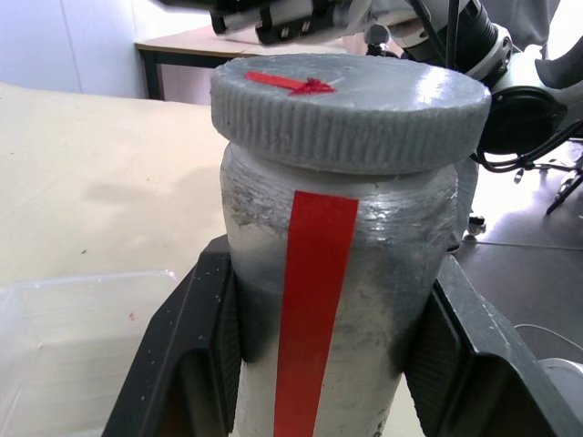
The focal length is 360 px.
Prompt: What's the range from the camera to the surface at [22, 191]? Tell me briefly.
Response: Maybe 0.410 m.

Prompt: Where along the depth axis is the surface at [91, 155], counting from the camera? Tell me briefly.
Response: 0.504 m or so.

Prompt: What is the depth value of the surface at [36, 322]? Tell me briefly.
Response: 0.246 m from the camera.

